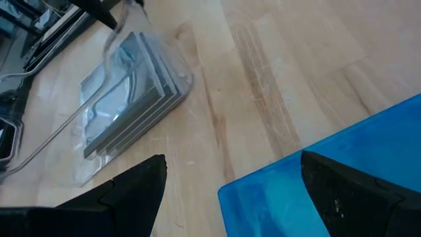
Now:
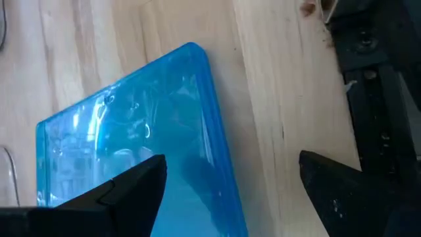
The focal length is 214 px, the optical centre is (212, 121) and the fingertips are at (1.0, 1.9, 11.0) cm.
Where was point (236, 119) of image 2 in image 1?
out of view
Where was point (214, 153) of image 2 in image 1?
out of view
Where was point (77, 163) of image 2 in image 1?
out of view
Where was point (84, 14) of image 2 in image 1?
[266, 84]
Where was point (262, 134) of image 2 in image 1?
out of view
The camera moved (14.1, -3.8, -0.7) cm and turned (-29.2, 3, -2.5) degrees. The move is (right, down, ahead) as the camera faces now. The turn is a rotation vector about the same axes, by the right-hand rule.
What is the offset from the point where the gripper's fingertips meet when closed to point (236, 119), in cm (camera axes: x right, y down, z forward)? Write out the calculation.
In image 1: out of view, so can't triangulate
Estimated depth ≈ 11.4 cm
Right of the camera = (x - centre x) × depth / focal length = (236 - 212) × 11.4 / 214 = 1.3 cm
Down from the camera = (y - centre y) × depth / focal length = (119 - 121) × 11.4 / 214 = -0.1 cm
Offset = (right, down, depth) - fingertips = (1.3, -0.1, 11.4) - (1.0, 1.9, 11.0) = (0.3, -2.0, 0.4) cm
Between the fingers? maybe
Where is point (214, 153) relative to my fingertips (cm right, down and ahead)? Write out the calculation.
In image 1: out of view, so can't triangulate
Estimated depth ≈ 11.2 cm
Right of the camera = (x - centre x) × depth / focal length = (214 - 212) × 11.2 / 214 = 0.1 cm
Down from the camera = (y - centre y) × depth / focal length = (153 - 121) × 11.2 / 214 = 1.7 cm
Offset = (right, down, depth) - fingertips = (0.1, 1.7, 11.2) - (1.0, 1.9, 11.0) = (-0.9, -0.2, 0.2) cm
Between the fingers? yes
